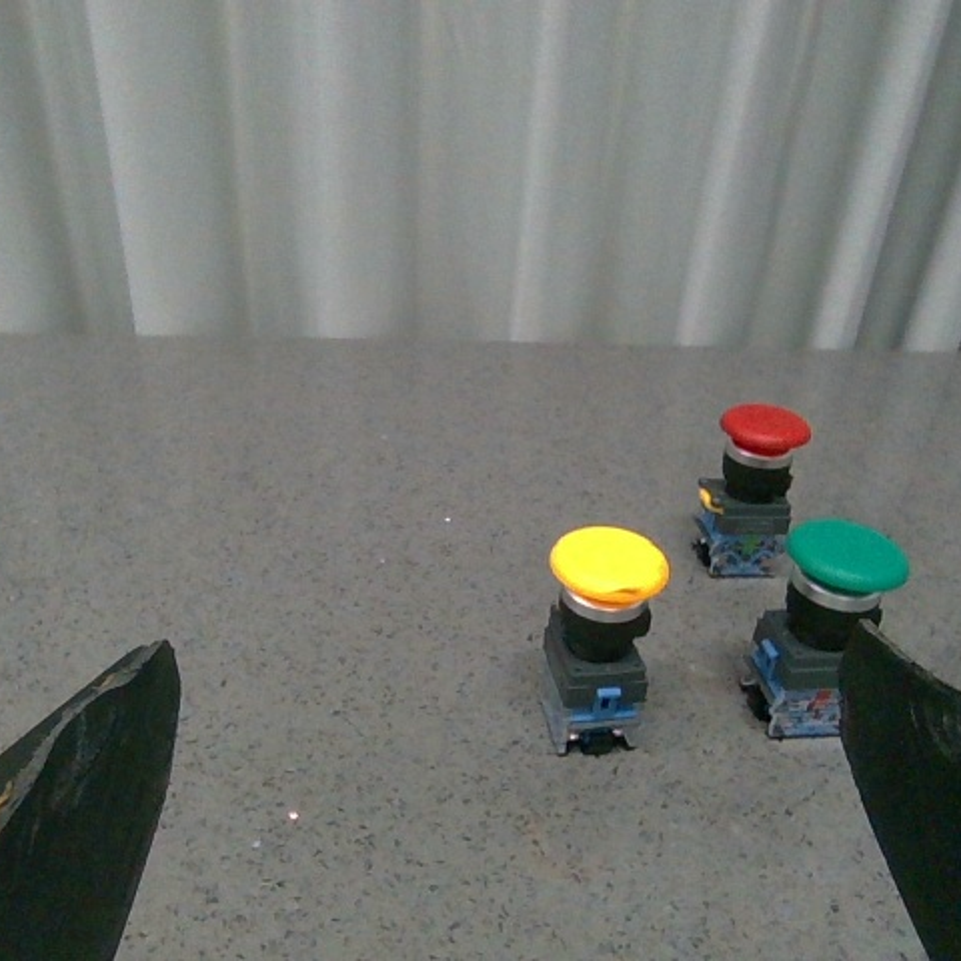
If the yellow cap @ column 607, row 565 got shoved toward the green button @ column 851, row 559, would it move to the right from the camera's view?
yes
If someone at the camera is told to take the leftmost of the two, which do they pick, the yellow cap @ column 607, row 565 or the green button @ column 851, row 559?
the yellow cap
